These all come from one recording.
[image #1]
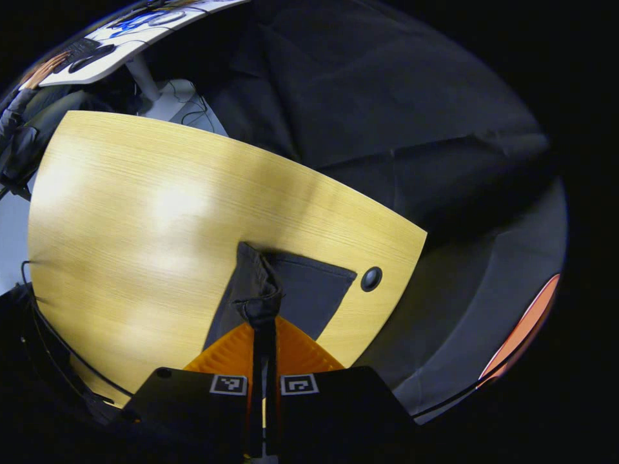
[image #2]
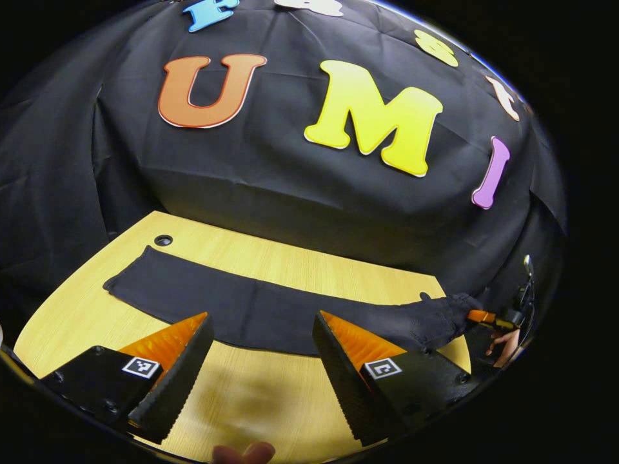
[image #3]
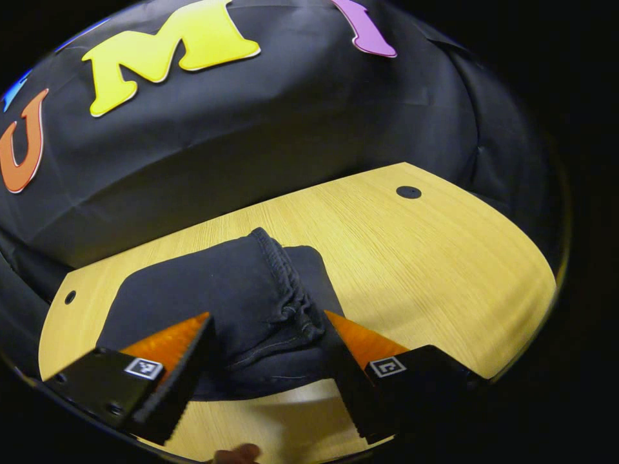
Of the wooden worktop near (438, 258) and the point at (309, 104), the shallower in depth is the wooden worktop near (438, 258).
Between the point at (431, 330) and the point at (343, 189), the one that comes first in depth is the point at (431, 330).
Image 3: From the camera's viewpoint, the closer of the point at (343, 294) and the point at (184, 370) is the point at (184, 370).
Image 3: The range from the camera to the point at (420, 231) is thirty centimetres.
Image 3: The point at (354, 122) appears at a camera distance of thirty-nine centimetres.
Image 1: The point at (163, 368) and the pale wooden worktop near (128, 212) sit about eighteen centimetres from each other.
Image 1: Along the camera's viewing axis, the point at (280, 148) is seventy-four centimetres out.
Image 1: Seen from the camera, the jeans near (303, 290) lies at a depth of twenty-six centimetres.
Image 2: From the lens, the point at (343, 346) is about ten centimetres away.
